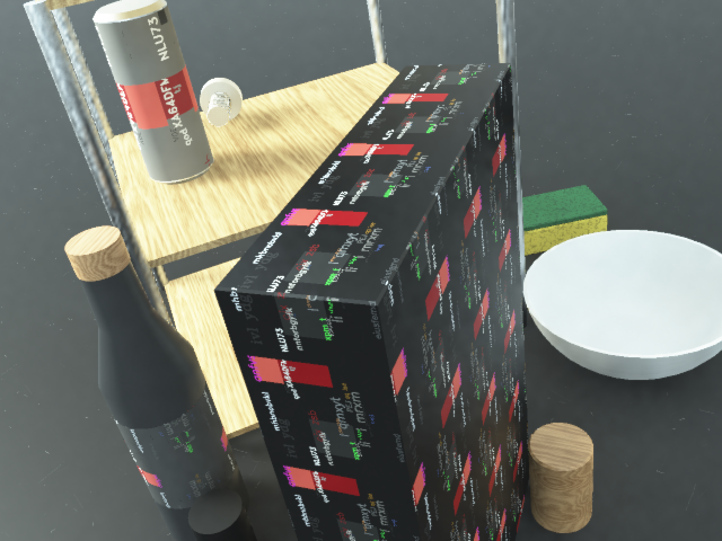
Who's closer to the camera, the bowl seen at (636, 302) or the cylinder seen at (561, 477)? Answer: cylinder
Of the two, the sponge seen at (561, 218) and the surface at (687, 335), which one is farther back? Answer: sponge seen at (561, 218)
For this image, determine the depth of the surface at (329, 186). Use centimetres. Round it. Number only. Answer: 27
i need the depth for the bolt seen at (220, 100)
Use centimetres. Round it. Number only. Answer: 65
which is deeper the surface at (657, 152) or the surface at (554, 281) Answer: surface at (657, 152)
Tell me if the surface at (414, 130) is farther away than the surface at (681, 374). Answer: no
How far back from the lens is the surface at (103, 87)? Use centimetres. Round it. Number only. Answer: 144
